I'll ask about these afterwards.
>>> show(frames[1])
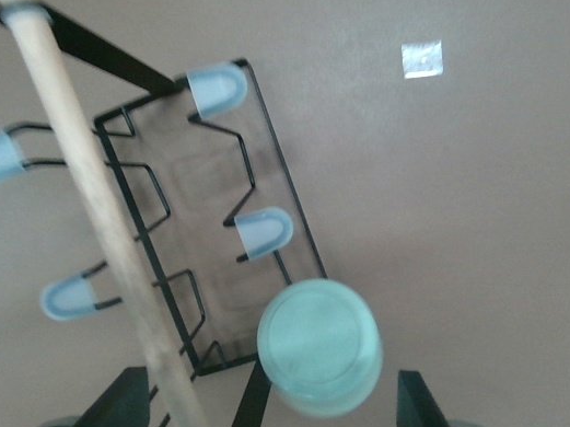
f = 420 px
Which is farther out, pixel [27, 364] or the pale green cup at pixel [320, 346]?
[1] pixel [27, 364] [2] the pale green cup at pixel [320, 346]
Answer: 1
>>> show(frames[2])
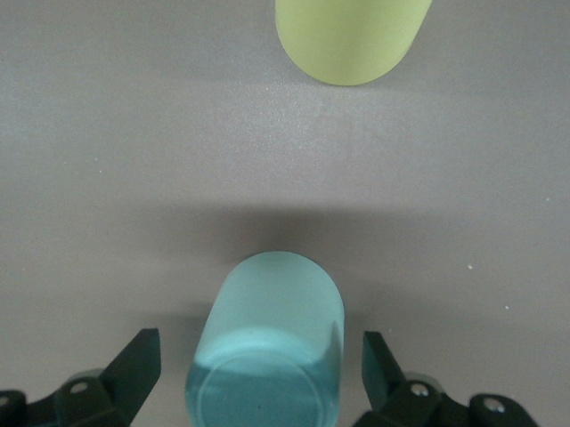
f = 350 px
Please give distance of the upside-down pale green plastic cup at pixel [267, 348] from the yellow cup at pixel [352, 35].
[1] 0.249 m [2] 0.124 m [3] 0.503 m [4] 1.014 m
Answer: 2
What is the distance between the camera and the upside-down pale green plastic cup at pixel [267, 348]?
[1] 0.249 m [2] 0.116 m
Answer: 2
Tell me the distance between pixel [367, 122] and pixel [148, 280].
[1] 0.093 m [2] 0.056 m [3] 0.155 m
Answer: 3
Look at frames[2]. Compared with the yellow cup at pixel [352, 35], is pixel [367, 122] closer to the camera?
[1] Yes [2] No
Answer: 2
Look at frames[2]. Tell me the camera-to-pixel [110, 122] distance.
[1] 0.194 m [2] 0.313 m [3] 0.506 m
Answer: 1
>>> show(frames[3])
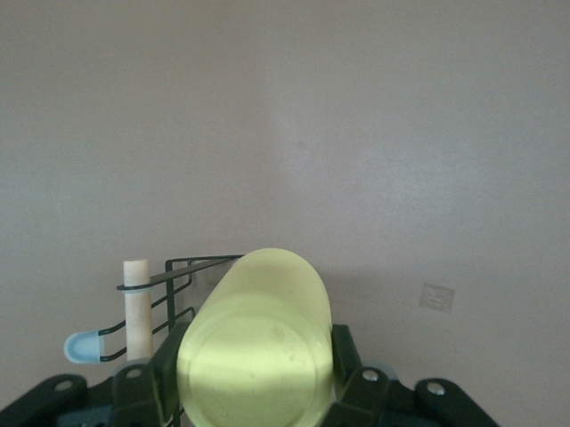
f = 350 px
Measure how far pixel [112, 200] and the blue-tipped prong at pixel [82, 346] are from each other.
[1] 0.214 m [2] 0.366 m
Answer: 1
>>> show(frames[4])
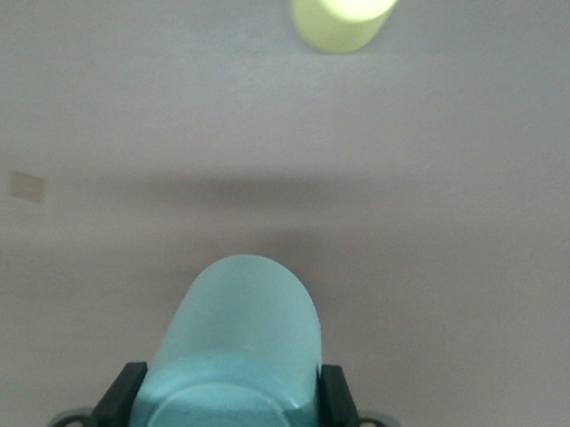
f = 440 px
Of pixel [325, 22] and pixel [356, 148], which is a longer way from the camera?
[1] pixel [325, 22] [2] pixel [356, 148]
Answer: 2
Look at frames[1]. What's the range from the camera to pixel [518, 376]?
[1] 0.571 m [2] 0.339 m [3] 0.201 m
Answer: 2
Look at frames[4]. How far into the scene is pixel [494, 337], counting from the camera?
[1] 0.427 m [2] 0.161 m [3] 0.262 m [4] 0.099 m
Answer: 1
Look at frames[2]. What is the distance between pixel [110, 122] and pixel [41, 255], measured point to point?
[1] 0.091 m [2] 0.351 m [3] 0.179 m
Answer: 1
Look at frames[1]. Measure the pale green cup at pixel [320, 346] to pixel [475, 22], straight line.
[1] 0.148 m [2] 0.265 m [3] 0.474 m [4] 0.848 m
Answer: 2
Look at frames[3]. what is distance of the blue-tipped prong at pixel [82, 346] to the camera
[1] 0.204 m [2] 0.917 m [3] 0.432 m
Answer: 1
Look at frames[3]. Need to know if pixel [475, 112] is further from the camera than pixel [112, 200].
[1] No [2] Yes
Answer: 1
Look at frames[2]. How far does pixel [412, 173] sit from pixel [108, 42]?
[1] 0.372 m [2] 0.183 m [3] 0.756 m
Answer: 2
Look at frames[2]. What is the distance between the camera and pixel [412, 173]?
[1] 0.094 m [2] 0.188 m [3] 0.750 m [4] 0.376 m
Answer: 2
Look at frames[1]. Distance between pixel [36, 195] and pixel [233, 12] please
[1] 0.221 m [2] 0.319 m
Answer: 1
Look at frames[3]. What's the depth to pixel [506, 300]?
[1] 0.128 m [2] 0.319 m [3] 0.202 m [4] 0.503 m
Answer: 2
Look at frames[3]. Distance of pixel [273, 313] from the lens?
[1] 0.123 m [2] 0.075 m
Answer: 1
